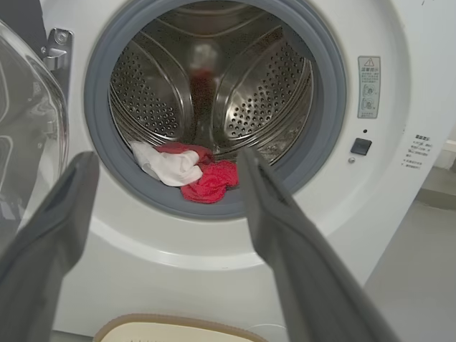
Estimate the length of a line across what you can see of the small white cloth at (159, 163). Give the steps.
Actual size ≈ 10.3 cm
Edge pixels: (137, 160), (201, 171)
Size in the image = √((201 − 137)² + (171 − 160)²) = 65 px
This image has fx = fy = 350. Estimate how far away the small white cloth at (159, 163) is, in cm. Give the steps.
Distance from the camera = focal length × actual size / size in the image = 350 × 10.3 / 65 = 55.5 cm
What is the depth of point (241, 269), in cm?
52.5
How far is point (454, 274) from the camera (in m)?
1.02
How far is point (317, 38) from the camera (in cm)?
40.6
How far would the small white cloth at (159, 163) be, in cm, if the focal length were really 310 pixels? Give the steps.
Distance from the camera = focal length × actual size / size in the image = 310 × 10.3 / 65 = 49.1 cm
